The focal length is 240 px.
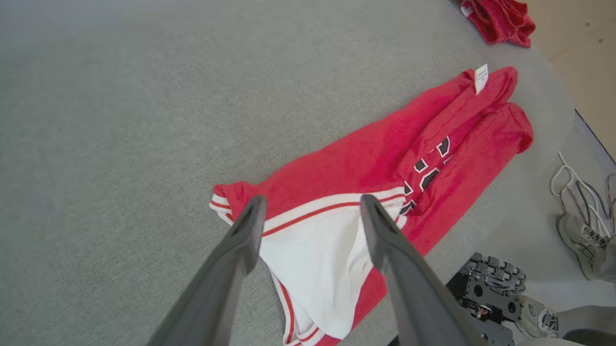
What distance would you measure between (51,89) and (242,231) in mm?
289

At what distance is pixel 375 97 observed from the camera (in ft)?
0.881

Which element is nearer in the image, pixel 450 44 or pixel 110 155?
pixel 110 155

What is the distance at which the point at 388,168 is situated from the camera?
25.9 centimetres

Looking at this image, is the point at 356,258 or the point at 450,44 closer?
the point at 356,258

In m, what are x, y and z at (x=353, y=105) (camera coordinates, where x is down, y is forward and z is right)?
(-0.067, 0.260, 0.051)

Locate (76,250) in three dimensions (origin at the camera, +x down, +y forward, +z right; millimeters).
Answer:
(69, 181, -187)

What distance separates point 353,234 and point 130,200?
0.199m

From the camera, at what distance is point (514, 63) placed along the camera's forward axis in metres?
0.357

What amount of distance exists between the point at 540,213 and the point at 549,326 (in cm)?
36.4

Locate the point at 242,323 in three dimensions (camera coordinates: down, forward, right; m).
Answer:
(0.129, 0.187, -0.053)

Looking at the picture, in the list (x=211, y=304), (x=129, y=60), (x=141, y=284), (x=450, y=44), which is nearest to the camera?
(x=211, y=304)

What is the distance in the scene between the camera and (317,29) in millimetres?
291

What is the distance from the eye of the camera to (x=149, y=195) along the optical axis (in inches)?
7.92

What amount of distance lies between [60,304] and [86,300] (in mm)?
20

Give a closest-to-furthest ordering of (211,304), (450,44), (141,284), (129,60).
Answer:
1. (211,304)
2. (141,284)
3. (129,60)
4. (450,44)

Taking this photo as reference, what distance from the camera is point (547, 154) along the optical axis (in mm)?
330

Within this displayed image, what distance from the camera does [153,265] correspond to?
0.615ft

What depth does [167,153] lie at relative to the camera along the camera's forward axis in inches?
8.42

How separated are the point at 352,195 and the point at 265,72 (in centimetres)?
16.2

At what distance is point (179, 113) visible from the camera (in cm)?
22.8

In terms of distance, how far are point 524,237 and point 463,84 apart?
71.5 cm
